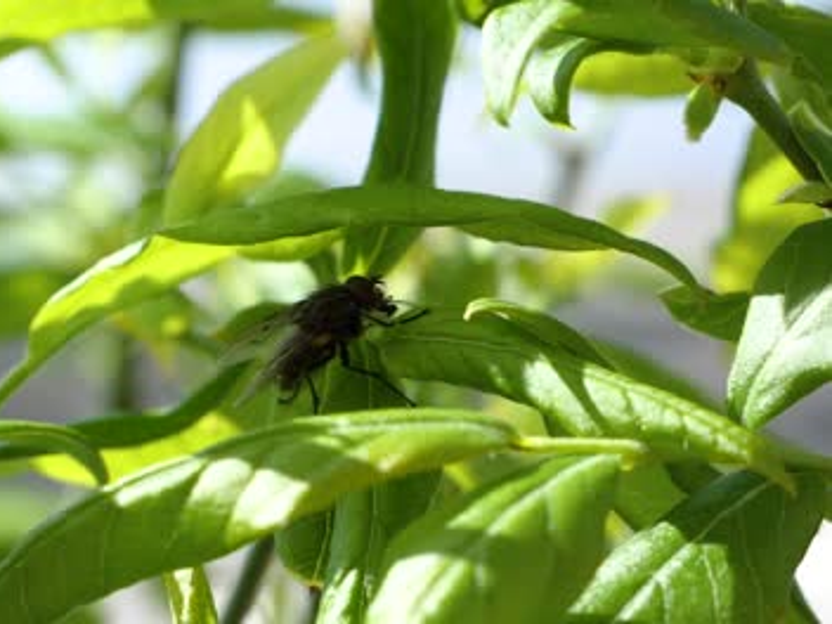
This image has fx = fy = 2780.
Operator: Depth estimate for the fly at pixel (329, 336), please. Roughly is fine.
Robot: Approx. 153 mm
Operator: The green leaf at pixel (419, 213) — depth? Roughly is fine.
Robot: Approx. 144 mm
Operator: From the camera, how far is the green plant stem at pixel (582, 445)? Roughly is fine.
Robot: Approx. 132 mm
